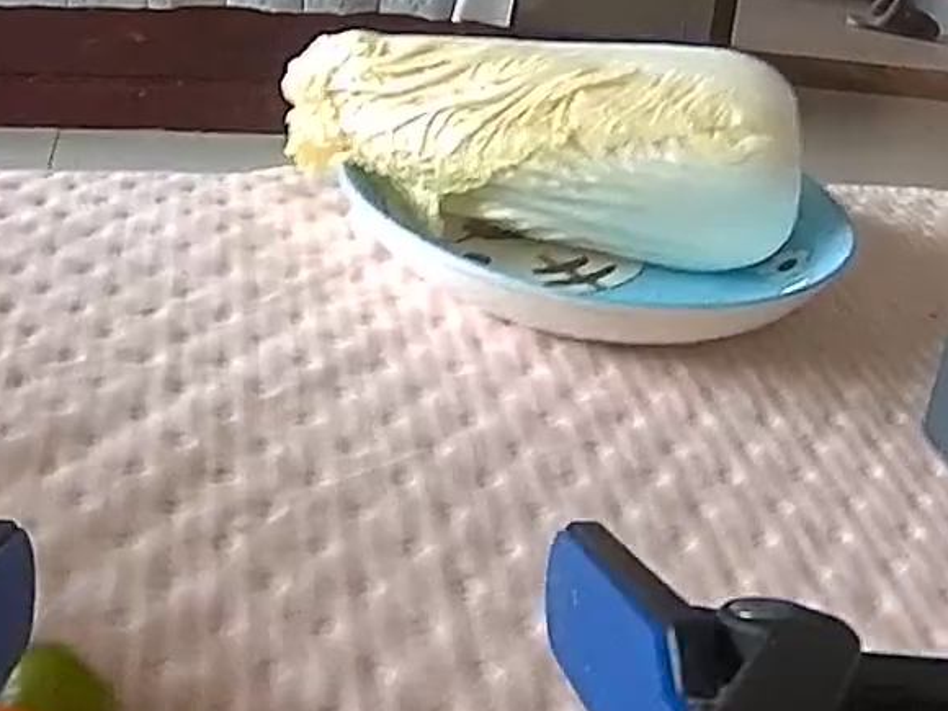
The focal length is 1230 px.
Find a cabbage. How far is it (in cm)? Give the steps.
Location: (618, 147)
Opposite edges: (288, 138), (799, 163)
Span in pixels = sqrt((799 - 288)^2 + (163 - 138)^2) = 512 px
True span: about 19.7 cm
Distance from the camera = focal length * true span / span in pixels = 1230 * 19.7 / 512 = 47.3 cm
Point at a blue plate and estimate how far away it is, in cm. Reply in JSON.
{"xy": [491, 280], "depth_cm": 39.6}
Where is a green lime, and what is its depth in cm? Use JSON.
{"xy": [54, 685], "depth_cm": 23.7}
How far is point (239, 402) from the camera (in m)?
0.38
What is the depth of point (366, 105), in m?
0.46
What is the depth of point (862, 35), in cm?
283.7
